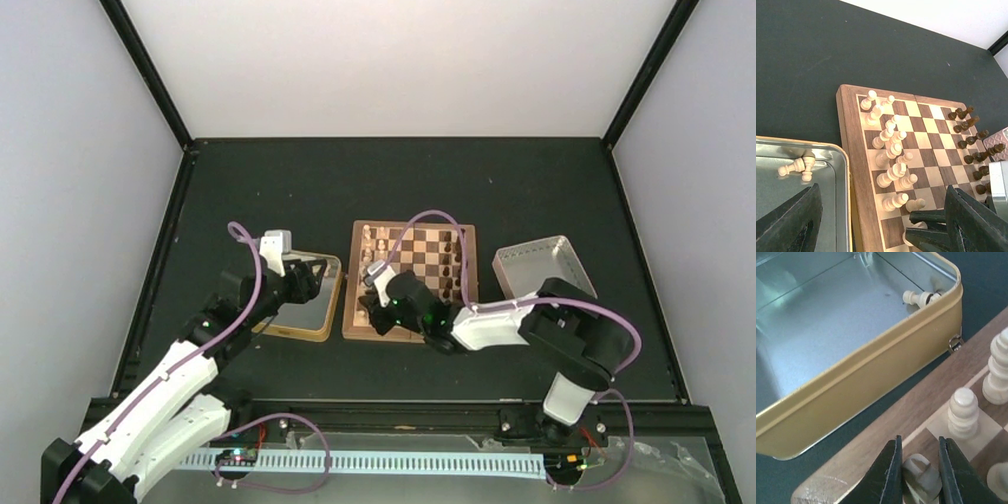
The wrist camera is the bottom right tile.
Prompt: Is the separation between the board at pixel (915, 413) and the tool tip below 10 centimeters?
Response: Yes.

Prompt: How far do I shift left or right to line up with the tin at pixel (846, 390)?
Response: 4.6 centimeters to the left.

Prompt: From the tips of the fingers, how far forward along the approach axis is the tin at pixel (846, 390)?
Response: About 5.2 centimeters.

